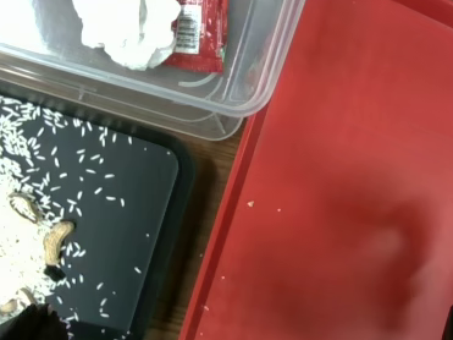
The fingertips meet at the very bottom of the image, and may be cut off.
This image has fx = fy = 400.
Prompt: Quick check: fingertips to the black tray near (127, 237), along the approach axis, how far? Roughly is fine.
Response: 18 centimetres

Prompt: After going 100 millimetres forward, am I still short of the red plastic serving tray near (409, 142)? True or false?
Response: true

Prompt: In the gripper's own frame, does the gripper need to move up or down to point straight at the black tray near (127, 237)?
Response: down

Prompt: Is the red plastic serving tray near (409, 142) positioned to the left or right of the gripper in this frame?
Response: right

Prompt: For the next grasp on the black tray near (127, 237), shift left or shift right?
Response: left

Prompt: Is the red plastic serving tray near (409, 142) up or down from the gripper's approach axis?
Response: down

